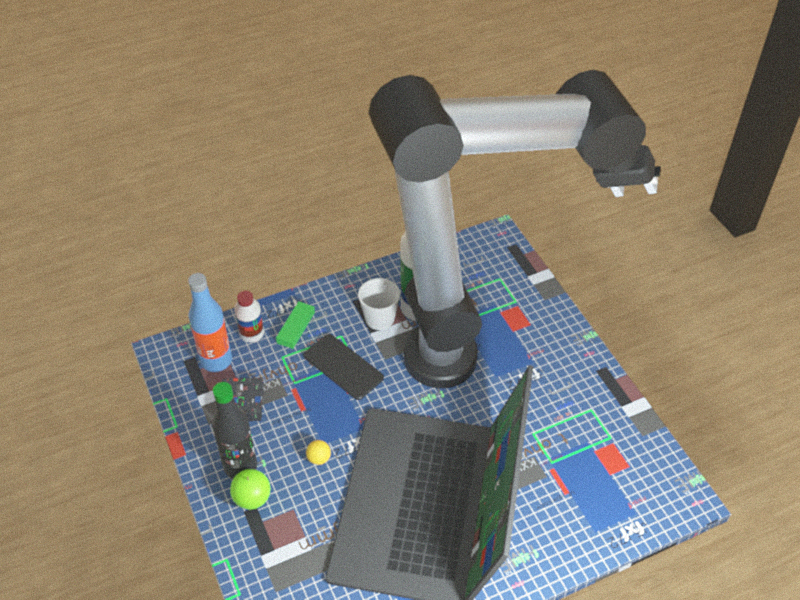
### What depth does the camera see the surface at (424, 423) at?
1.8 m.

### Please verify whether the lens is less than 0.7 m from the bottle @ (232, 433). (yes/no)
No.

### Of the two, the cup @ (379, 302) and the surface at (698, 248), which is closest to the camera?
The cup @ (379, 302).

